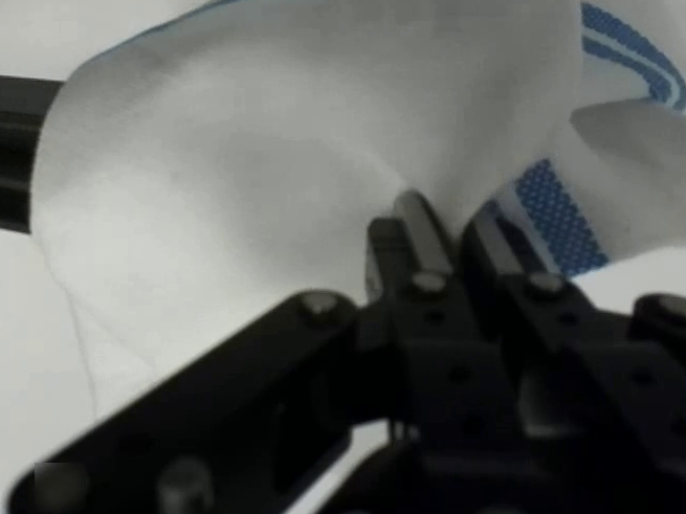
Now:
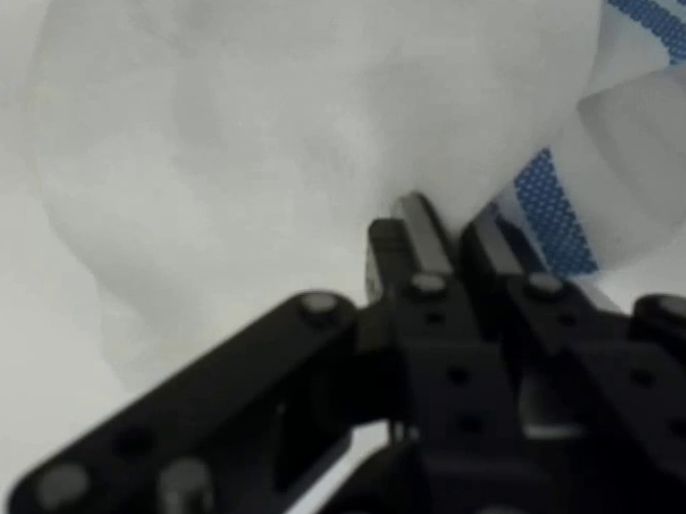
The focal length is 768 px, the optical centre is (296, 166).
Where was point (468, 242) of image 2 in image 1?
on the gripper
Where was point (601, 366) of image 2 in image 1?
on the gripper
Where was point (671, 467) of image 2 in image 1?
on the gripper
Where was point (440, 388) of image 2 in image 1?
on the gripper
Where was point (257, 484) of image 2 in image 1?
on the gripper
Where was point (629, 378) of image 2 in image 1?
on the gripper
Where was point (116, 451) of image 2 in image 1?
on the gripper
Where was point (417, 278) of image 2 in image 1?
on the gripper
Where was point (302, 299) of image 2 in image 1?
on the gripper
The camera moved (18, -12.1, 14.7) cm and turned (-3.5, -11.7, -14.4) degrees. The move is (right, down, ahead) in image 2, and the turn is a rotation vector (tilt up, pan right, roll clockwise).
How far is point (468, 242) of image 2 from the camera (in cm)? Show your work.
Same point in image 1: it moves with the camera, so can't triangulate
Estimated depth ≈ 15.6 cm
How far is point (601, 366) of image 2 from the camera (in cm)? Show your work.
Same point in image 1: it moves with the camera, so can't triangulate
Estimated depth ≈ 10.1 cm
